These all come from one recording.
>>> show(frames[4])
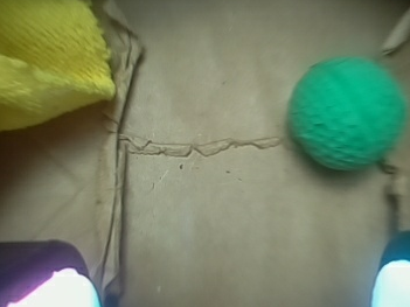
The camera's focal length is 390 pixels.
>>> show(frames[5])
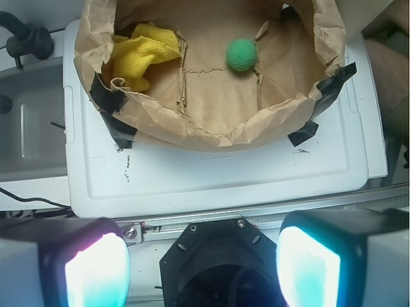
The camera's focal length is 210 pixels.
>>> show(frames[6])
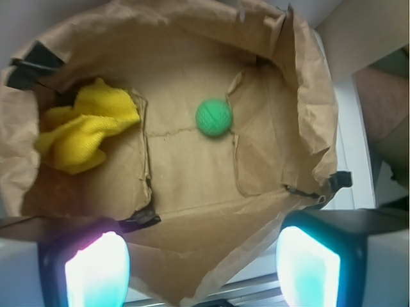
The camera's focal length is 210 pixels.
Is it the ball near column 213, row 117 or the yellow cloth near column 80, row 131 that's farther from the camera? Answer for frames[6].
the ball
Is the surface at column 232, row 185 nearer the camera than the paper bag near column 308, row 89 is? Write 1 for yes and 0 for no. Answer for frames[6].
0
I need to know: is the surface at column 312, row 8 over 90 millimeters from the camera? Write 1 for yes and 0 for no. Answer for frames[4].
1
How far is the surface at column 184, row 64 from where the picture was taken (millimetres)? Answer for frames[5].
303 millimeters
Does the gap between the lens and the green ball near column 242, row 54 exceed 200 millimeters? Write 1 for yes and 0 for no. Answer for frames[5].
1
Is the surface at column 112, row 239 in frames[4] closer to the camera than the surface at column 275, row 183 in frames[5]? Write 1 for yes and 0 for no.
1
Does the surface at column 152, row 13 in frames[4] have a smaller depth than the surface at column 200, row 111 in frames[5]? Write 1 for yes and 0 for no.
1
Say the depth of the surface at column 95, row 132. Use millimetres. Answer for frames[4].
148 millimeters
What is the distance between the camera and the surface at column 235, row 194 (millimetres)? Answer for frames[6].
261 millimeters
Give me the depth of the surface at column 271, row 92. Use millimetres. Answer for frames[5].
294 millimeters
